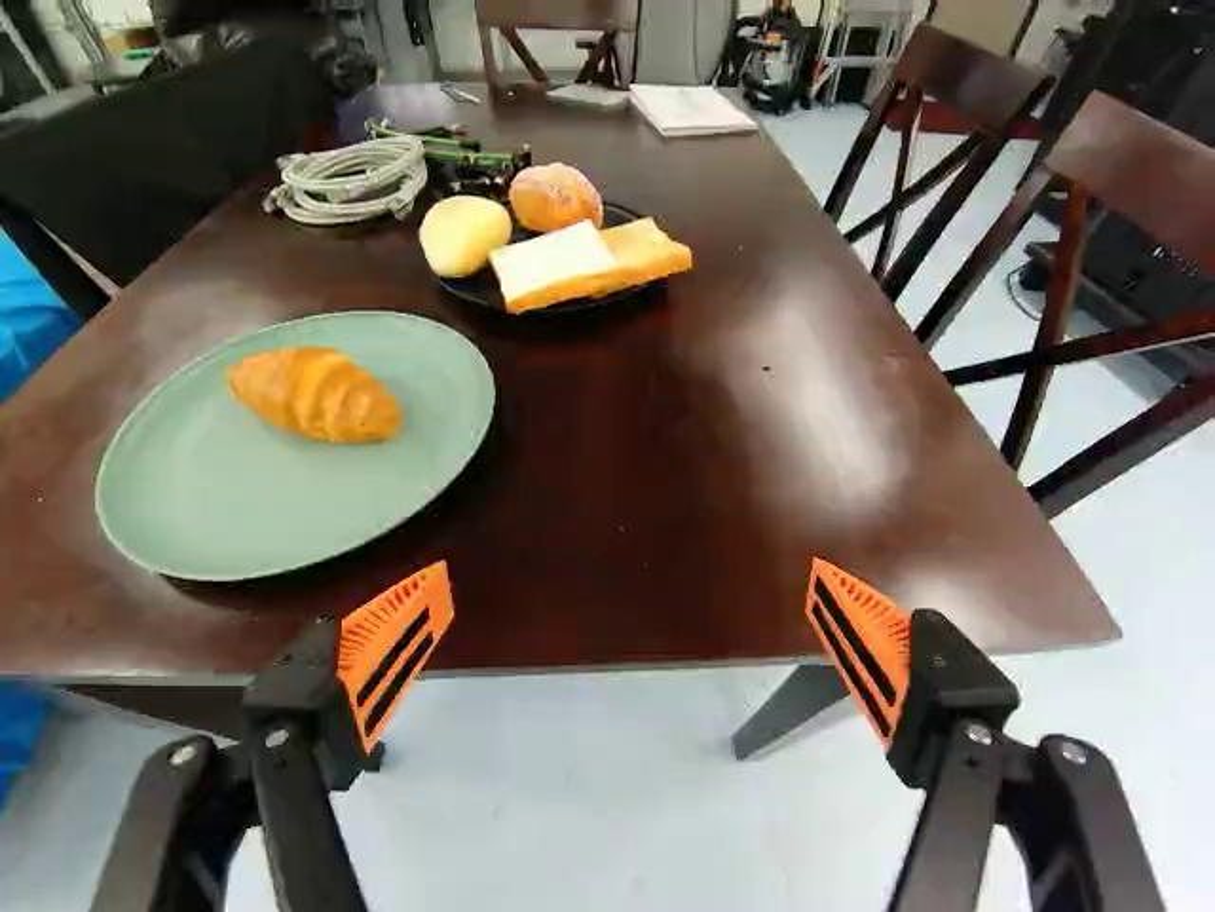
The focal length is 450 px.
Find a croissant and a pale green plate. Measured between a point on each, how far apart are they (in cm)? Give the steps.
Croissant: pixel (317, 396), depth ≈ 30.4 cm
Pale green plate: pixel (207, 496), depth ≈ 29.0 cm
Gap across the image ≈ 9.3 cm
Depth gap = 30.4 − 29.0 = 1.4 cm
Straight-line distance = √(gap across the image² + depth gap²) = √(9.3² + 1.4²) = 9.4 cm
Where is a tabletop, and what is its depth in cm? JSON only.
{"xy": [703, 418], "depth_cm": 35.3}
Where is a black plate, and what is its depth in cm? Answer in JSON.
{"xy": [456, 289], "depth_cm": 44.4}
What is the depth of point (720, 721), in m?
0.838
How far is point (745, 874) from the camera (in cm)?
70.1
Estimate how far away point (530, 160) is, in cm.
66.1
